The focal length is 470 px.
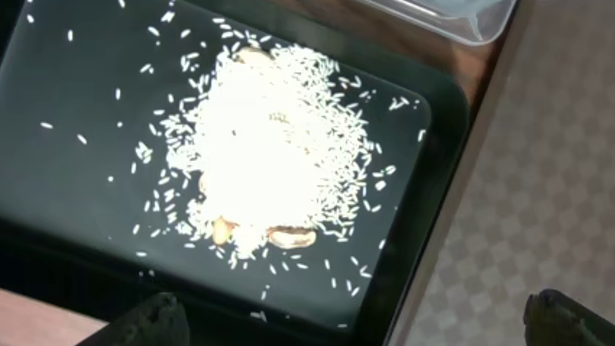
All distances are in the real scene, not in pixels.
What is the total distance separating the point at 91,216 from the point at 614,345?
0.935ft

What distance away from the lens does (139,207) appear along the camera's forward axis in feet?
0.959

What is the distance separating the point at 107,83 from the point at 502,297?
0.278 meters

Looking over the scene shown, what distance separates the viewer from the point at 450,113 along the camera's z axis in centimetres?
27.1

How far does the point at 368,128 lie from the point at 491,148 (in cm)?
7.9

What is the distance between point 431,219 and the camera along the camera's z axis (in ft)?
0.872

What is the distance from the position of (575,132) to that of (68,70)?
1.028 feet

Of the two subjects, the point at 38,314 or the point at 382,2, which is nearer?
the point at 382,2

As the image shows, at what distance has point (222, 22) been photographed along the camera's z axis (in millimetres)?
283

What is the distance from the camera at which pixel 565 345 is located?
0.078 metres

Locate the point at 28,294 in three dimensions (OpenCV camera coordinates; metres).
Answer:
(-0.142, 0.062, 0.258)

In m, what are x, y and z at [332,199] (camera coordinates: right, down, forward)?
(0.016, 0.016, 0.292)

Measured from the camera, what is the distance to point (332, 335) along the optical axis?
0.989 ft

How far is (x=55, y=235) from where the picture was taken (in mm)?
294

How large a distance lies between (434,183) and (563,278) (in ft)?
0.376

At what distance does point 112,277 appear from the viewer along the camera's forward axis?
295 mm

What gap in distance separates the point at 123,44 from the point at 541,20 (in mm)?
256

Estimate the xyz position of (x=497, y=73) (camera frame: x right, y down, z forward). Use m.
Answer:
(0.119, -0.063, 0.282)

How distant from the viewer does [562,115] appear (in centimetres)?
28.5
